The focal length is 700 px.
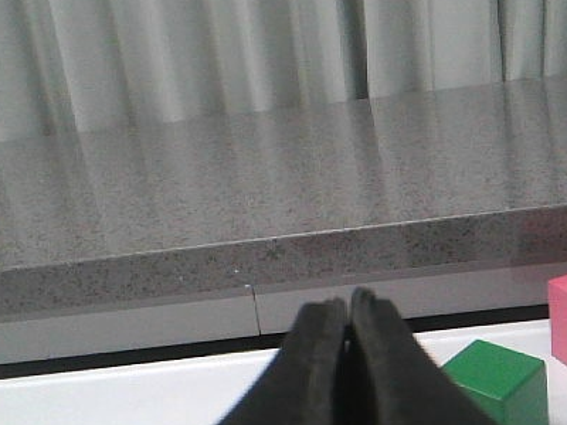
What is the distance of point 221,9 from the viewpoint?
1.053 m

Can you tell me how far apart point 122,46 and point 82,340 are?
0.626 m

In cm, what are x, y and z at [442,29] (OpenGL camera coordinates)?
(24.1, 27.8, -103.4)

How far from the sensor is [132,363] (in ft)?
1.938

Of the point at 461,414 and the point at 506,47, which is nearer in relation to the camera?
the point at 461,414

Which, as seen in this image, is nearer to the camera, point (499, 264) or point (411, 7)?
point (499, 264)

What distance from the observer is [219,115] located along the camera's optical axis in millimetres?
1103

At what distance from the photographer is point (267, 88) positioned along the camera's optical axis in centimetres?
106.7

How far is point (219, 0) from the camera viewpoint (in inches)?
41.37

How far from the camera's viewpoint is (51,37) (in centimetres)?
107.8

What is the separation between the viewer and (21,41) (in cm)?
109.2

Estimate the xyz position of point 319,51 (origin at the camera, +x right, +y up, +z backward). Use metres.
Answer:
(0.055, 0.246, -1.058)

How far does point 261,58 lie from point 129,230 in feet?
1.701

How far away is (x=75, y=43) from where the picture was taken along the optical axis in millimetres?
1067

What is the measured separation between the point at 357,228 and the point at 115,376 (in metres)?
0.223

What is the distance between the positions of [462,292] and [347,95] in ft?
1.895

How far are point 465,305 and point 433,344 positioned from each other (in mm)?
41

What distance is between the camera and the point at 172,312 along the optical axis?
0.569 m

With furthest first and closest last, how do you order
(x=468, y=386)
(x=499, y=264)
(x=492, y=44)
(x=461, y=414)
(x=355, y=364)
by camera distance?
1. (x=492, y=44)
2. (x=499, y=264)
3. (x=468, y=386)
4. (x=355, y=364)
5. (x=461, y=414)

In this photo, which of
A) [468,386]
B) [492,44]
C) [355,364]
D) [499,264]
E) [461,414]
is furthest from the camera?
[492,44]

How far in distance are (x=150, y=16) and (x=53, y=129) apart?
0.828 ft

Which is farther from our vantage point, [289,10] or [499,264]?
[289,10]

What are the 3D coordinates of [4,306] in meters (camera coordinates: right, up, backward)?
(-0.217, -0.073, -0.578)
